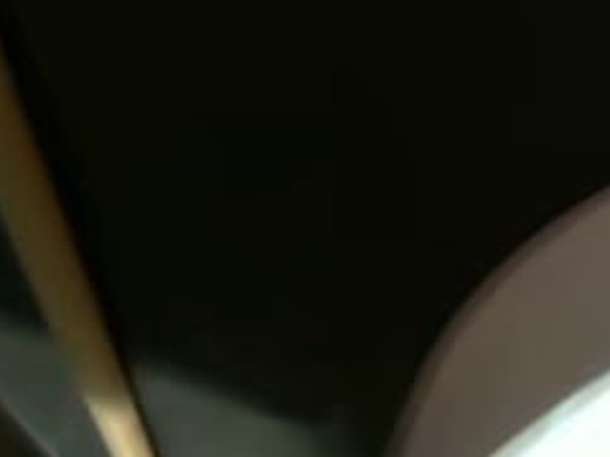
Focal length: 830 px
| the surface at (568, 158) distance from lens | 9.3 centimeters |
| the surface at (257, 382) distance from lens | 10.7 centimeters |
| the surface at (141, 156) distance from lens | 9.6 centimeters |
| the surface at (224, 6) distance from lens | 8.9 centimeters |
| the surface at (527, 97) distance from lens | 9.1 centimeters |
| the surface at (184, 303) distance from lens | 10.3 centimeters |
